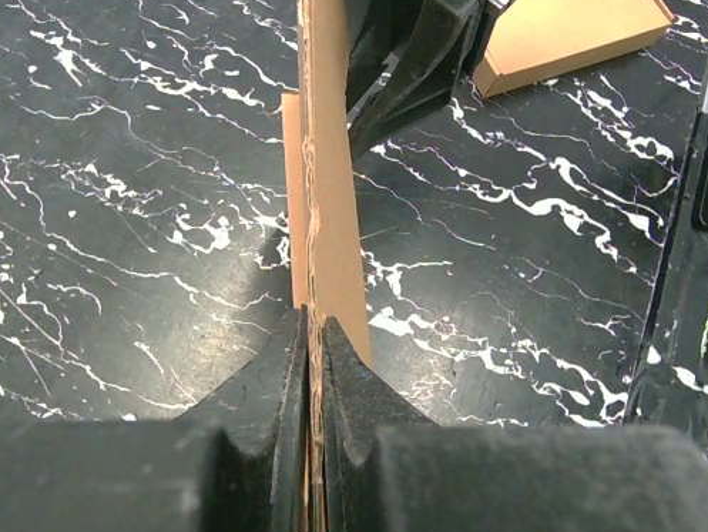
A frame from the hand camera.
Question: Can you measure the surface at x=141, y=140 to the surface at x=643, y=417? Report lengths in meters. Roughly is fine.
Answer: 0.42m

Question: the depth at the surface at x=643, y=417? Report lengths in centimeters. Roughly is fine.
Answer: 42cm

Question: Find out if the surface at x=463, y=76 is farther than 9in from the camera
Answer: yes

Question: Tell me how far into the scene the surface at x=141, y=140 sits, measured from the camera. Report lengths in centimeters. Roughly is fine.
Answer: 40cm

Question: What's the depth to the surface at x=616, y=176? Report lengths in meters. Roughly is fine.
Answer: 0.49m

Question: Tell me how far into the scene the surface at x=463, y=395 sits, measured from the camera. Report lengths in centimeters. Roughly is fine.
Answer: 39cm

